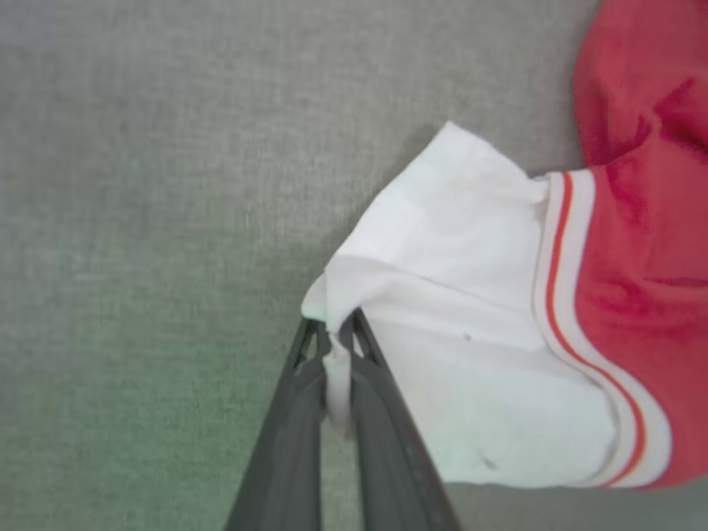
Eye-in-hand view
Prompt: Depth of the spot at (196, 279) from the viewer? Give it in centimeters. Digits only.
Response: 11.9

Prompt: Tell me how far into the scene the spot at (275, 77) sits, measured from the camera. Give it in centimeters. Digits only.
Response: 12.7

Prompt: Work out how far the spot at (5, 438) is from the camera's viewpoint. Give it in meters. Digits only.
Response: 0.107

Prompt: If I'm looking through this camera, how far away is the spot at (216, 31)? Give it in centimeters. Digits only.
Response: 12.3

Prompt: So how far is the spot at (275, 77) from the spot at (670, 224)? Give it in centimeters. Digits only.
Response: 19.5

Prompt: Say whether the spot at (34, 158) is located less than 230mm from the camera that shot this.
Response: Yes.

